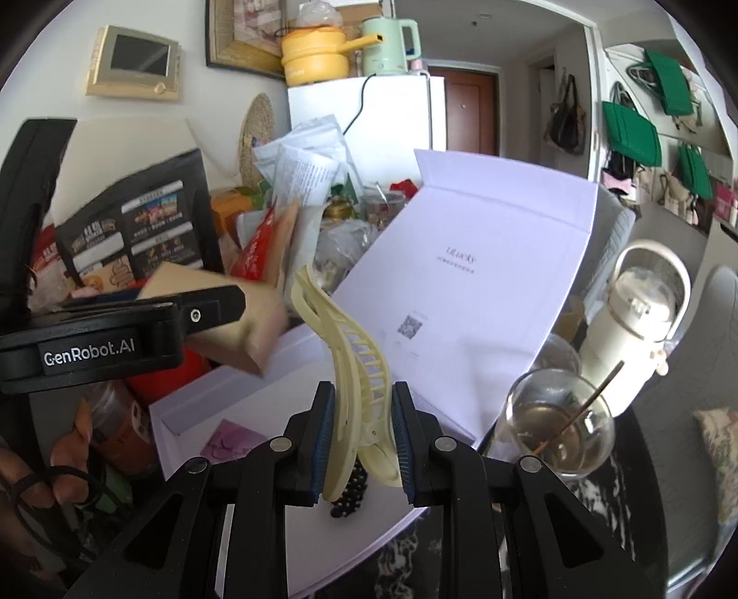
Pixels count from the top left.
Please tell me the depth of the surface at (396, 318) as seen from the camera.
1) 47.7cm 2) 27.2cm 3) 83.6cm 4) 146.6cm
2
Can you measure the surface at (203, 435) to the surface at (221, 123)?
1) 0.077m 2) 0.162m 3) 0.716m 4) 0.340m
3
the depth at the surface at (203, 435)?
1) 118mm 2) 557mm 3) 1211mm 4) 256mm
4
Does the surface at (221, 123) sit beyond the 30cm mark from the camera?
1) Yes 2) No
1
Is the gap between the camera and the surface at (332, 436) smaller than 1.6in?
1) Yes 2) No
2
